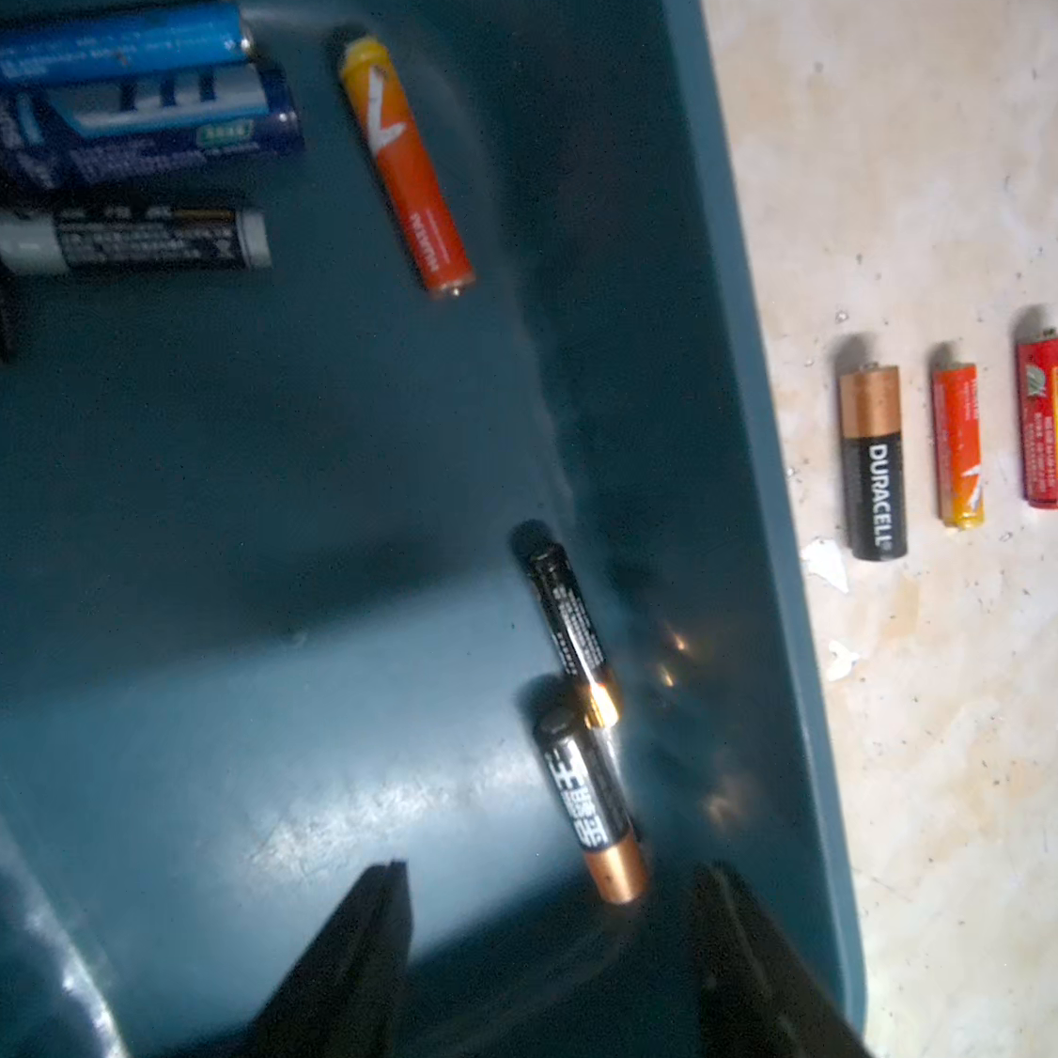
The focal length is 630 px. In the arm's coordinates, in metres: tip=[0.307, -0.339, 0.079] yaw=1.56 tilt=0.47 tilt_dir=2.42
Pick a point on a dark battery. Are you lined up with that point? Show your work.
Dark battery: pixel (547, 564)
Where the gripper would land: (487, 732)
Offset right in the picture ≈ 0.014 m
Offset up in the picture ≈ 0.038 m
Picture right, in the arm's axes = (cos(yaw), sin(yaw)) = (cos(1.56), sin(1.56)) = (0.011, 1.000)
Picture up, in the arm's axes = (-sin(yaw), cos(yaw)) = (-1.000, 0.011)
Move = offset right * picture right + offset up * picture up = 0.014 * (0.011, 1.000) + 0.038 * (-1.000, 0.011) = (-0.038, 0.014) m
Goal = tip + move = (0.307, -0.339) + (-0.038, 0.014) = (0.269, -0.325) m
Distance to move = sqrt((-0.038)^2 + 0.014^2) = 0.040 m
Lined up (within 0.02 m)? 0.040 >= 0.02, so no
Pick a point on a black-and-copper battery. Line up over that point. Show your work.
Black-and-copper battery: pixel (579, 767)
Where the gripper would land: (487, 732)
Offset right in the picture ≈ 0.021 m
Offset up in the picture ≈ -0.008 m
Picture right, in the arm's axes = (cos(yaw), sin(yaw)) = (cos(1.56), sin(1.56)) = (0.011, 1.000)
Picture up, in the arm's axes = (-sin(yaw), cos(yaw)) = (-1.000, 0.011)
Move = offset right * picture right + offset up * picture up = 0.021 * (0.011, 1.000) + (-0.008) * (-1.000, 0.011) = (0.008, 0.021) m
Goal = tip + move = (0.307, -0.339) + (0.008, 0.021) = (0.315, -0.318) m
Distance to move = sqrt(0.008^2 + 0.021^2) = 0.022 m
Lined up to begin with (within 0.02 m)? 0.022 >= 0.02, so no
